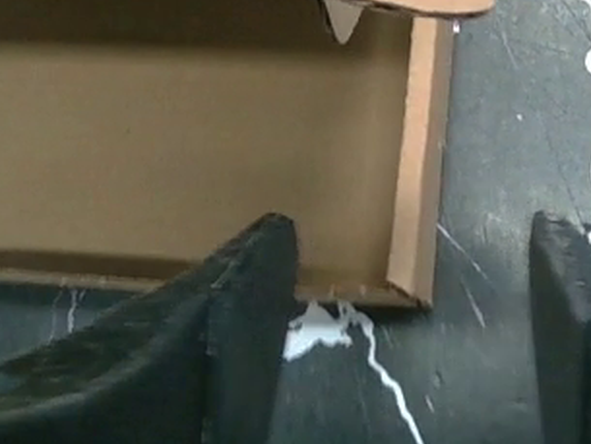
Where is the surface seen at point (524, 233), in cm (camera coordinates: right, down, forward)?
(5.4, 0.3, 19.4)

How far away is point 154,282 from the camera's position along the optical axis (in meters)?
0.22

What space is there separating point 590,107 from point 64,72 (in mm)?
139

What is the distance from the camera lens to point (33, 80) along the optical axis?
23.8 centimetres

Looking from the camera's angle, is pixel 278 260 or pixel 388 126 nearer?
pixel 278 260

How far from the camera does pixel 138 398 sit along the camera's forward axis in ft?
0.26

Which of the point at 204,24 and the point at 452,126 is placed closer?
the point at 452,126

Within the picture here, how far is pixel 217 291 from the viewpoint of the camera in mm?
107

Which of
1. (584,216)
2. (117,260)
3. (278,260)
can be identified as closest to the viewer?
(278,260)

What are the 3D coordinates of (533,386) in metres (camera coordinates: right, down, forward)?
(0.054, 0.037, 0.188)

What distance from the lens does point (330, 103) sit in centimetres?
21.3

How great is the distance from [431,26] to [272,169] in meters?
0.06

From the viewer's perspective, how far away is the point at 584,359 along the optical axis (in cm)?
8.9

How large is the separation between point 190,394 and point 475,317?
0.11 metres

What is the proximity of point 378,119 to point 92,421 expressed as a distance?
0.15 meters

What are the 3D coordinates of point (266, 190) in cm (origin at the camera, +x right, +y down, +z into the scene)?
(-0.6, -0.8, 21.3)

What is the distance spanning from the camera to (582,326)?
0.293 ft

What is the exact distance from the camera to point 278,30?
0.724ft

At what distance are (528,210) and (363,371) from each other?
5.4 centimetres

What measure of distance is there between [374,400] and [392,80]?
0.08 m

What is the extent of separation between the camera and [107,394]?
76mm

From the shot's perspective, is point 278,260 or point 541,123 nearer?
point 278,260

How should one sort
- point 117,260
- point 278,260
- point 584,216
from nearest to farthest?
1. point 278,260
2. point 584,216
3. point 117,260
